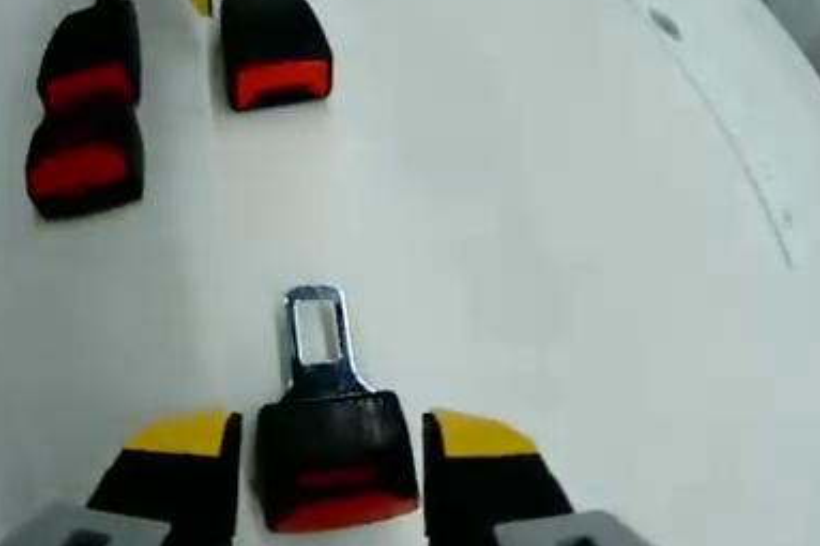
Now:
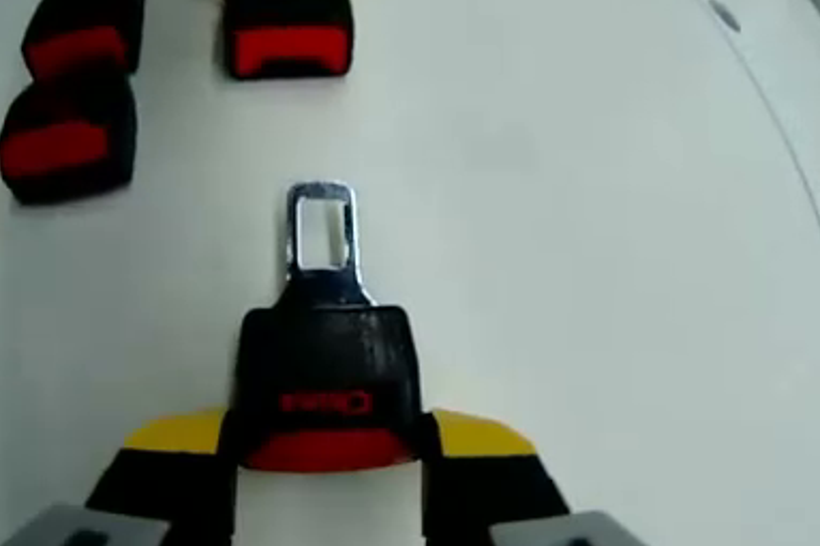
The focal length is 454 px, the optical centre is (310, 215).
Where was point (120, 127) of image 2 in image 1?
[132, 151]
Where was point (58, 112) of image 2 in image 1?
[78, 138]
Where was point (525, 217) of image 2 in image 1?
[490, 217]
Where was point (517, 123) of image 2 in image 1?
[478, 136]
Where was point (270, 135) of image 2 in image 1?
[264, 157]
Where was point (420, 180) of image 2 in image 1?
[397, 190]
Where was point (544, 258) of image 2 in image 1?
[509, 250]
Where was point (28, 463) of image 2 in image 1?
[58, 461]
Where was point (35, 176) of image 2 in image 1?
[59, 194]
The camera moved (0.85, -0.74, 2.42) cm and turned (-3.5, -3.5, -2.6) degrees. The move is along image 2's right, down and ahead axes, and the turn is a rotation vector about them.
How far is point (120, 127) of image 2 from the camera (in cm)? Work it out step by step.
In image 1: (132, 151)
Lens distortion: too large to triangulate
Estimated depth ≈ 14.5 cm
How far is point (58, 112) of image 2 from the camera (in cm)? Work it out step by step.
In image 1: (78, 138)
Lens distortion: too large to triangulate
Estimated depth ≈ 13.8 cm
